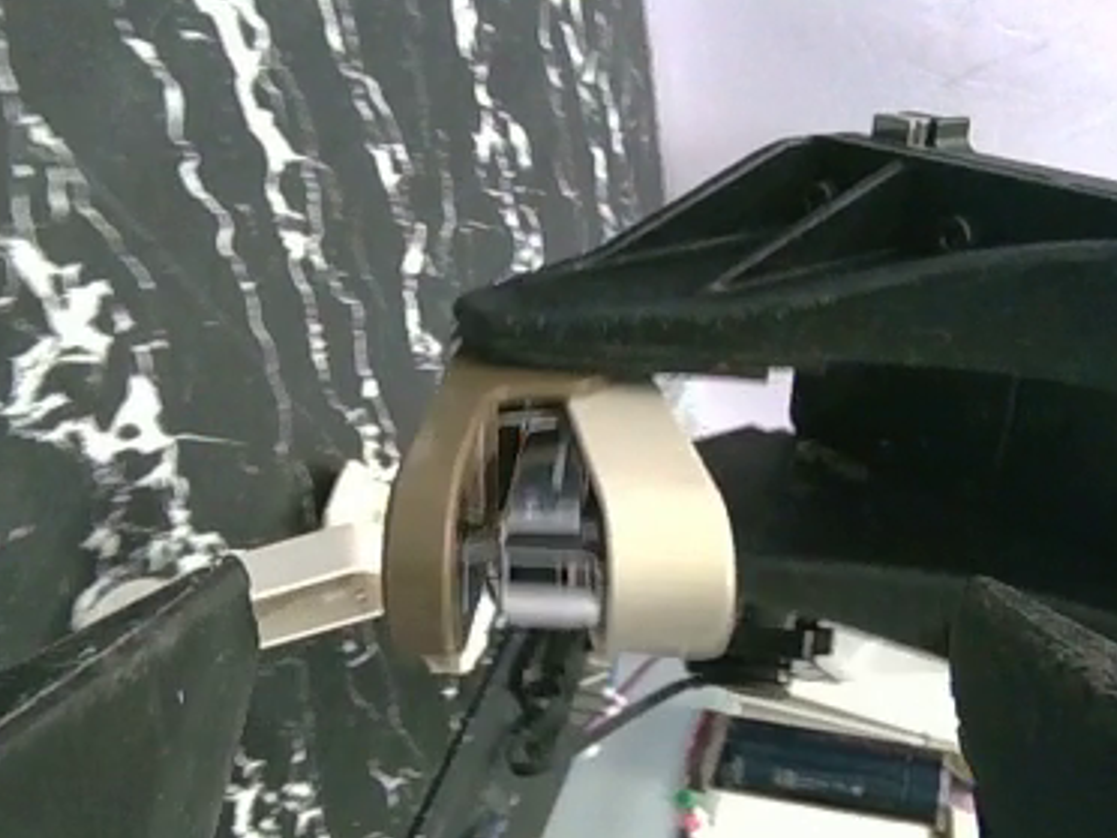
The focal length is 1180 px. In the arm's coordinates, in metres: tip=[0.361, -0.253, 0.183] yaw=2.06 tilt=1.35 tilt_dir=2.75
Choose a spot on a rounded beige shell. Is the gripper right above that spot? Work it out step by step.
Rounded beige shell: pixel (659, 533)
Going straight down, the gripper lands at: (594, 598)
Offset right in the image ≈ -0.002 m
Offset up in the image ≈ 0.010 m
Image right, in the arm's axes = (cos(yaw), sin(yaw)) = (cos(2.06), sin(2.06)) = (-0.470, 0.883)
Image up, in the arm's axes = (-sin(yaw), cos(yaw)) = (-0.883, -0.470)
Move = offset right × image right + offset up × image up = -0.002 × (-0.470, 0.883) + 0.010 × (-0.883, -0.470) = (-0.008, -0.006) m
New position = tip + move = (0.361, -0.253) + (-0.008, -0.006) = (0.353, -0.259) m
Length of the move = √((-0.008)² + (-0.006)²) = 0.010 m
Lined up (within 0.02 m)? 0.010 < 0.02, so yes
